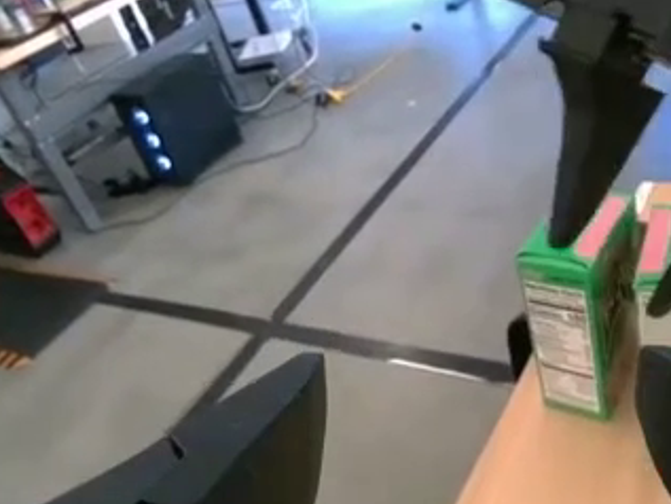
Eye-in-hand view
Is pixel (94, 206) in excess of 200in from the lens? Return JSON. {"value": false}
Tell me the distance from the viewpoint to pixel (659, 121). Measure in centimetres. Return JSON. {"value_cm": 263.0}
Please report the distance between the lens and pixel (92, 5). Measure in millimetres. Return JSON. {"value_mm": 3199}
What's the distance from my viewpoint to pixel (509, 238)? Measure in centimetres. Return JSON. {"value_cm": 225.6}
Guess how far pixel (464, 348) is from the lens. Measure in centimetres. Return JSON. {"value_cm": 190.2}
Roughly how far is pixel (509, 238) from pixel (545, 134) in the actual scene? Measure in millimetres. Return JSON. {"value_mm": 749}
